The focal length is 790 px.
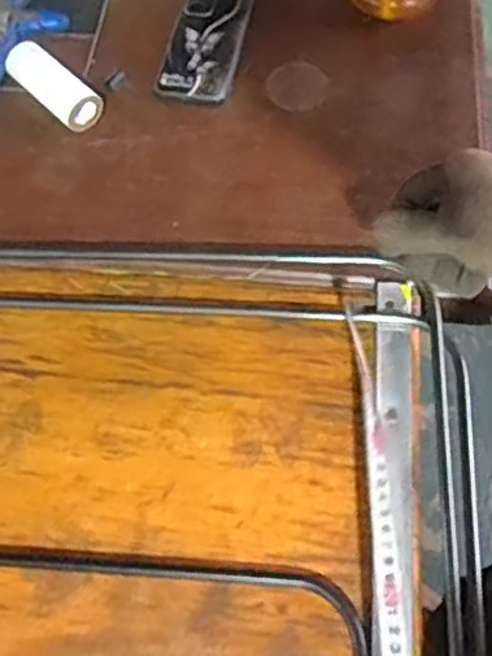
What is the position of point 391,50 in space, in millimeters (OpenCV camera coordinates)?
(151, -289, 793)

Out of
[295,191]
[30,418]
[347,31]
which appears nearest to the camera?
[30,418]

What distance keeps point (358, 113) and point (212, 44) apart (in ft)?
0.558

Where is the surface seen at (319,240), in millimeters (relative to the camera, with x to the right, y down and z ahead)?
(67, -79, 710)

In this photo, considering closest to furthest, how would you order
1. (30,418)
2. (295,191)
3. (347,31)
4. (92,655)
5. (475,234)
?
(475,234)
(92,655)
(30,418)
(295,191)
(347,31)

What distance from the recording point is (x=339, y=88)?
2.569ft

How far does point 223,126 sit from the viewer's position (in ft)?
2.499

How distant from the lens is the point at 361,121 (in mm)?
768

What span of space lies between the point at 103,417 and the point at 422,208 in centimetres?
29.9

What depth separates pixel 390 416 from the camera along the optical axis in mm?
632

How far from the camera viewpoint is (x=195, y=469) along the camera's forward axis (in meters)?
0.630

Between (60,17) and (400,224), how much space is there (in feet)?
1.547

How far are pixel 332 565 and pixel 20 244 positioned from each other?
14.93 inches

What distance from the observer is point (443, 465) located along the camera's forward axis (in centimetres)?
61.8

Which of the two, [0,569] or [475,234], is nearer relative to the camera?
[475,234]

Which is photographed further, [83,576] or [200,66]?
[200,66]

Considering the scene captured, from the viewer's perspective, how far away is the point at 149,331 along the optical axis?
678mm

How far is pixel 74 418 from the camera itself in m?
0.649

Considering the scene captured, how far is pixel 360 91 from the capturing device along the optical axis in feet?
2.564

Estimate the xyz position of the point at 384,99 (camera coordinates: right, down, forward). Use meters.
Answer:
(0.140, -0.230, 0.774)

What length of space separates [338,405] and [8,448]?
0.851ft

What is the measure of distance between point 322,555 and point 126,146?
0.405 meters

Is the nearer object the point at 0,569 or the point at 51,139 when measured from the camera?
the point at 0,569
